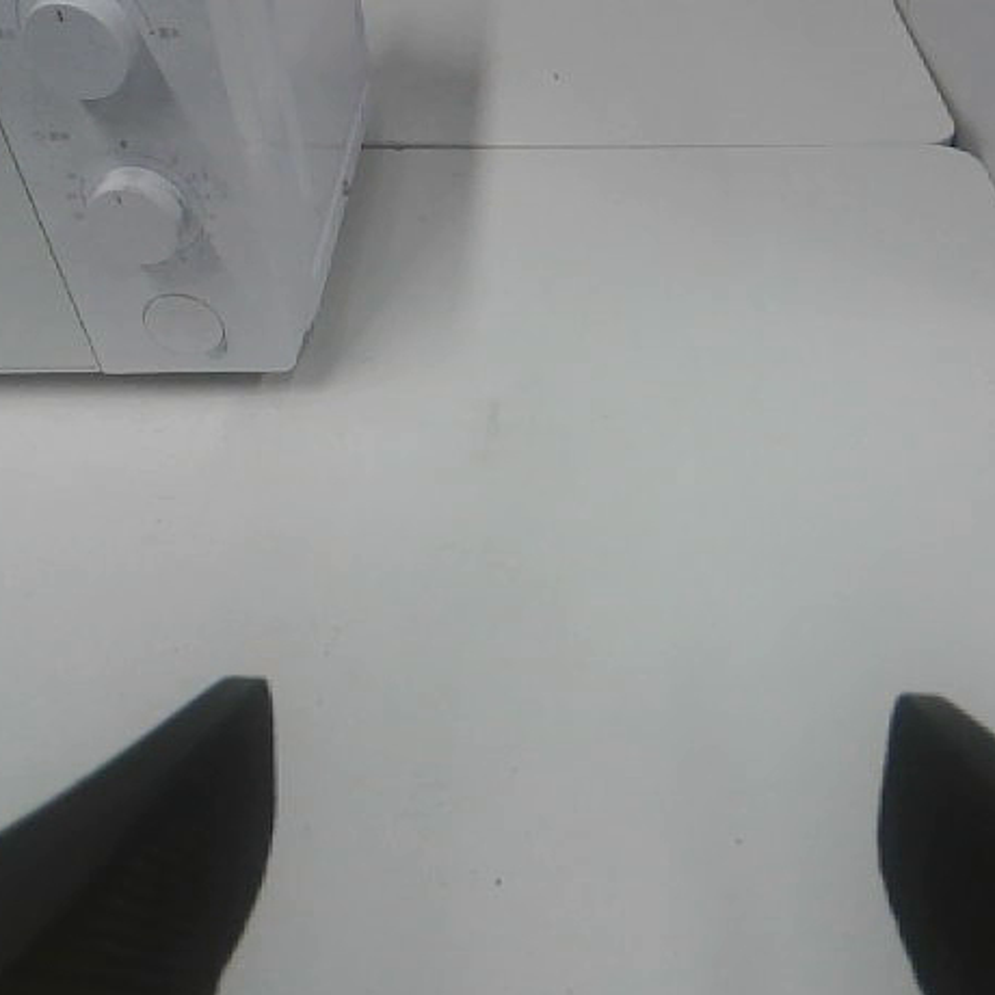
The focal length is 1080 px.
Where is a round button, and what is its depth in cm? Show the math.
Location: (137, 210)
Edges: (125, 260), (148, 170)
Span in pixels = √((148 - 125)² + (260 - 170)²) = 93 px
Physical span ≈ 3.8 cm
Depth = focal length · physical span / span in pixels = 1080 · 3.8 / 93 = 44.1 cm
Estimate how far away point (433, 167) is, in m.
0.629
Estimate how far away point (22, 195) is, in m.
0.419
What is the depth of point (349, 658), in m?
0.397
